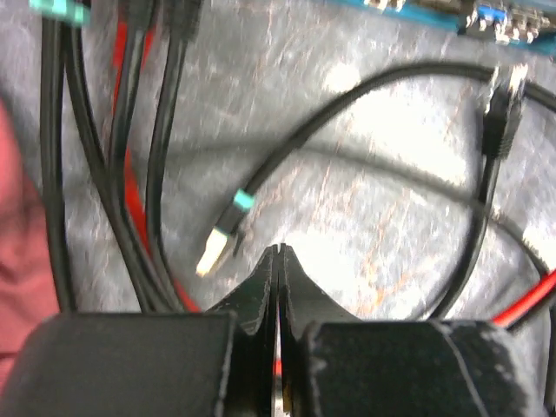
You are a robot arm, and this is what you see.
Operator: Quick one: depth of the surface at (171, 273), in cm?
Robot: around 16.7 centimetres
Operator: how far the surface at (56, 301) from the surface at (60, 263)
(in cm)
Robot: around 2.4 centimetres
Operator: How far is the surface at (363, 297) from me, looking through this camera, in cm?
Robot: around 19.0 centimetres
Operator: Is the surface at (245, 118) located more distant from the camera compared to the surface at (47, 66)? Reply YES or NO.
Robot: YES
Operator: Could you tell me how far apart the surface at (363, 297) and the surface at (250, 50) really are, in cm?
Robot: around 13.9 centimetres
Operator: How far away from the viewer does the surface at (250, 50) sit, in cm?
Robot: around 14.6 centimetres
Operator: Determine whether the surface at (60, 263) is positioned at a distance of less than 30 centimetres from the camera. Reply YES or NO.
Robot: YES
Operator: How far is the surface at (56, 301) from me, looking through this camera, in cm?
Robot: around 16.2 centimetres
